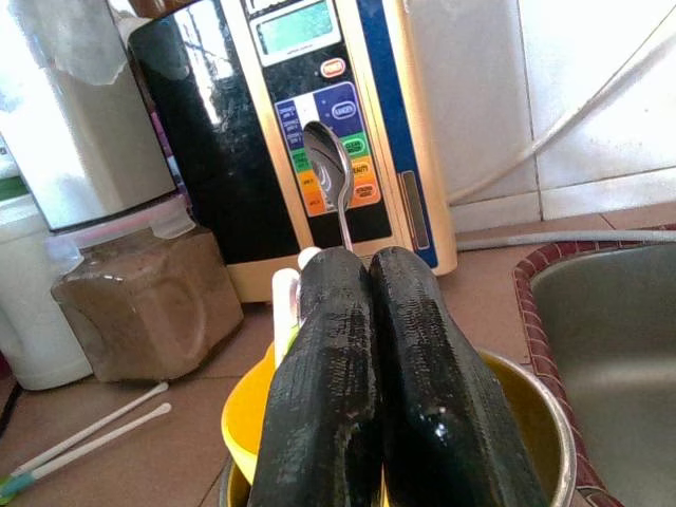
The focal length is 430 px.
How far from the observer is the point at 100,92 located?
13.24 inches

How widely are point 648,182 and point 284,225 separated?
385 millimetres

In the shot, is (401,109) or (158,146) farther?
(158,146)

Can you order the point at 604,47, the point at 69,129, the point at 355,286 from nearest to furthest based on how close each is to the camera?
the point at 355,286
the point at 69,129
the point at 604,47

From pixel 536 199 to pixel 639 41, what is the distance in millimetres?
173

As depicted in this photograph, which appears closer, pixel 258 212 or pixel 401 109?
pixel 401 109

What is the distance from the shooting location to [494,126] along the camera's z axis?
471 mm

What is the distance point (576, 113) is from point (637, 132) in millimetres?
66

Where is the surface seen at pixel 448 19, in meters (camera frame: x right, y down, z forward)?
(0.113, -0.244, 0.450)

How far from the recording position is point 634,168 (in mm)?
452

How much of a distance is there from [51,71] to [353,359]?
35.4cm

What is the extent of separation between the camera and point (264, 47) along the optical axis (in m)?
0.334

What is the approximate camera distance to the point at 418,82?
1.086 feet

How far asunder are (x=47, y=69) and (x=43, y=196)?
9.7 cm

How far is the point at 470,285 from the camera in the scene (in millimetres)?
392

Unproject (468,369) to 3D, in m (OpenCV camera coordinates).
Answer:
(0.018, 0.017, 0.061)

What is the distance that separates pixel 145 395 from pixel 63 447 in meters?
0.061

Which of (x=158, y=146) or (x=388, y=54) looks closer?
(x=388, y=54)

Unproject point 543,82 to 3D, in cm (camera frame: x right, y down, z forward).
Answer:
(21.1, -17.5, 44.5)

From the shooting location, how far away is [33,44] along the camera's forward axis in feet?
0.995

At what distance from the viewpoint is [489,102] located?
46.5cm

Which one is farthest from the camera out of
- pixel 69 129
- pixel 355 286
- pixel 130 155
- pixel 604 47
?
pixel 604 47

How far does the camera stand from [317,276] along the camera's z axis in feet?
0.275
